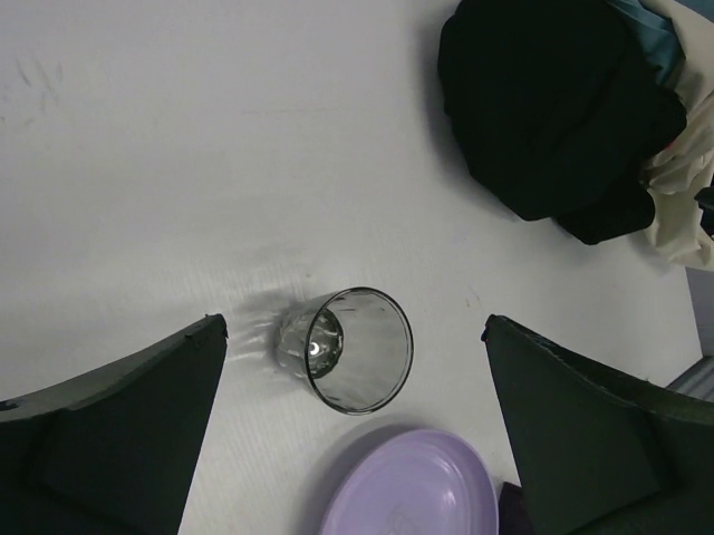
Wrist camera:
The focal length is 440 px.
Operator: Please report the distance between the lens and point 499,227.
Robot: Point 499,227 has a depth from the camera of 49.0 cm.
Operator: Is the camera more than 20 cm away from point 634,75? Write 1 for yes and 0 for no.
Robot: 1
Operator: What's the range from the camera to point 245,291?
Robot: The scene depth at point 245,291 is 33.8 cm.
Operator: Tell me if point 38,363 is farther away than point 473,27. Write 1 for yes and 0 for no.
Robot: 0
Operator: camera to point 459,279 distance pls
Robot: Relative to the camera, point 459,279 sits at a depth of 45.3 cm.
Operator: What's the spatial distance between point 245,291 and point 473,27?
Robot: Taking depth into account, point 245,291 and point 473,27 are 31.8 cm apart.
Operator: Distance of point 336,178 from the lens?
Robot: Seen from the camera, point 336,178 lies at a depth of 38.6 cm.
